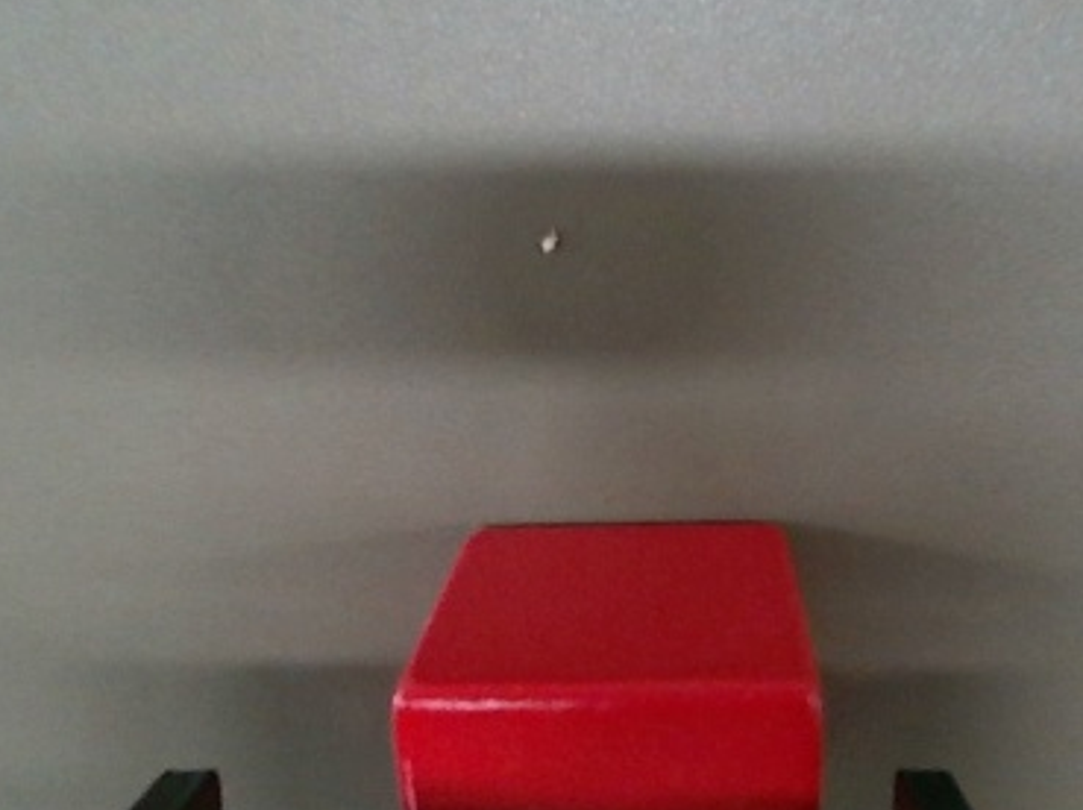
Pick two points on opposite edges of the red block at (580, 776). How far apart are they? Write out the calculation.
Real size ≈ 4.9 cm
Opposite edges: (400, 776), (820, 776)
Apparent size = 820 − 400 = 420 px
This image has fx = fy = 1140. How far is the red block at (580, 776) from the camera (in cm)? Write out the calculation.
Depth = focal length × real size ÷ apparent size = 1140 × 4.9 ÷ 420 = 13.3 cm
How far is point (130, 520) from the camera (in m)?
0.17
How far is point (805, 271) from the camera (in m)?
0.16
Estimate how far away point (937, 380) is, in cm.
16.4
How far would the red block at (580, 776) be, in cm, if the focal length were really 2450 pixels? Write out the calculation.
Depth = focal length × real size ÷ apparent size = 2450 × 4.9 ÷ 420 = 28.6 cm
